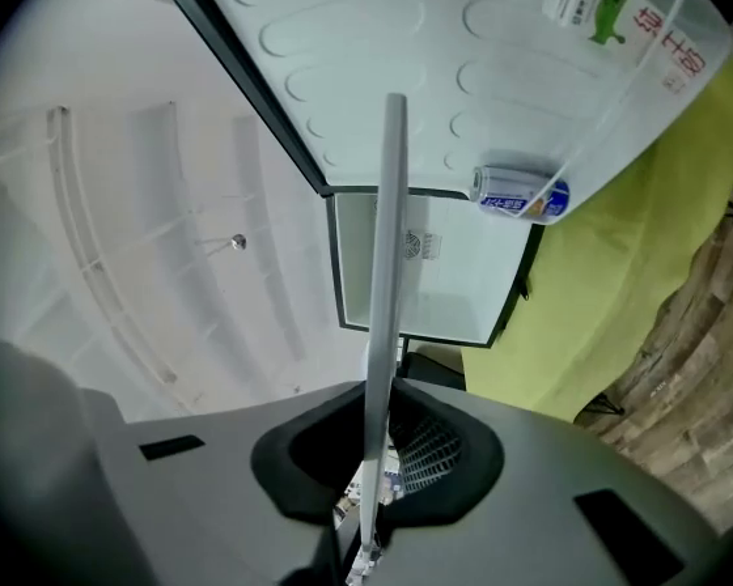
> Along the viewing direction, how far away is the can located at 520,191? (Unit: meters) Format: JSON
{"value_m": 0.189}
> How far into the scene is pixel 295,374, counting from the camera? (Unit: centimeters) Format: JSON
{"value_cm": 424.8}
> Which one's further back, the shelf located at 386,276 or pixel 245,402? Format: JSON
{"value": "pixel 245,402"}
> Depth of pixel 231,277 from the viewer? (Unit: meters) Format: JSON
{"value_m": 2.736}
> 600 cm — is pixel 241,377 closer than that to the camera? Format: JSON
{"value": true}
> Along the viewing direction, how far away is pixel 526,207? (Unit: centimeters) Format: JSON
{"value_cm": 20.2}
